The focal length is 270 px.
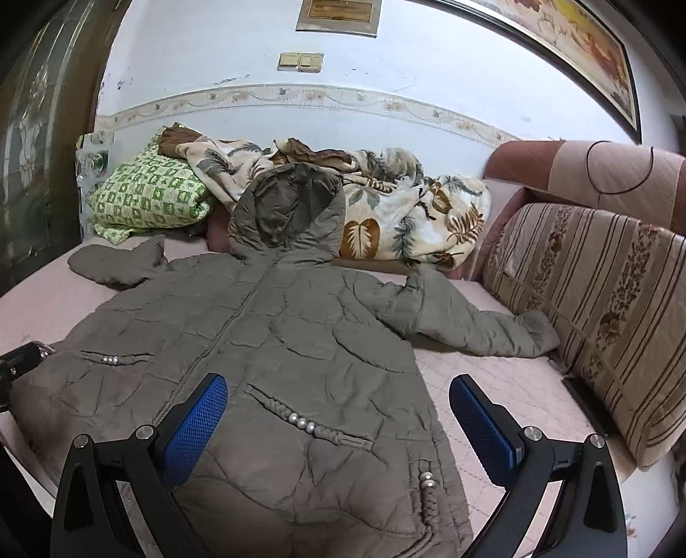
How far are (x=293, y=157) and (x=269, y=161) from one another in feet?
0.290

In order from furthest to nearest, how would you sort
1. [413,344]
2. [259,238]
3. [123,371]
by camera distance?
[259,238] → [413,344] → [123,371]

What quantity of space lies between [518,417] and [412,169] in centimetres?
79.4

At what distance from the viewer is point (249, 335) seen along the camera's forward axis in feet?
1.150

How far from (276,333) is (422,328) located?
0.703 feet

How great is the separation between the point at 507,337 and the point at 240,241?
62.4cm

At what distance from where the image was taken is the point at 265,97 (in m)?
0.837

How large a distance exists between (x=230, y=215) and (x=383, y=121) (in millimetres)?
658

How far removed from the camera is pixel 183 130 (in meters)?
0.746

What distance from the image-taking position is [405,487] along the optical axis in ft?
0.560

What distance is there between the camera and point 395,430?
0.234m

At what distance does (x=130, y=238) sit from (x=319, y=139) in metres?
0.763

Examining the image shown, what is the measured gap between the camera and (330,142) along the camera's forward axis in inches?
36.31

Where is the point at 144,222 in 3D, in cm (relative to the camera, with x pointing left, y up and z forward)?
(60.4, 18.6, 64.0)

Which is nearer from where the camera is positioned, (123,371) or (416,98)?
(123,371)

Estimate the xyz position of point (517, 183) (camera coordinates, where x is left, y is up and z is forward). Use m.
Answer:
(-0.590, 0.335, 0.726)

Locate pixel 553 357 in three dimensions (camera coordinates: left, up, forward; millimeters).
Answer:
(-449, -156, 421)

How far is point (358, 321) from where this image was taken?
16.37 inches

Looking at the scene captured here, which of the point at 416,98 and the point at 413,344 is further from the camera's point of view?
the point at 416,98

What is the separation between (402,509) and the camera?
0.150 meters

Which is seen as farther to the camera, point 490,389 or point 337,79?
point 337,79

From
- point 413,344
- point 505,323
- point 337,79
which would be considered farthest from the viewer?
point 337,79

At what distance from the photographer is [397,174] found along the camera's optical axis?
85.4 cm
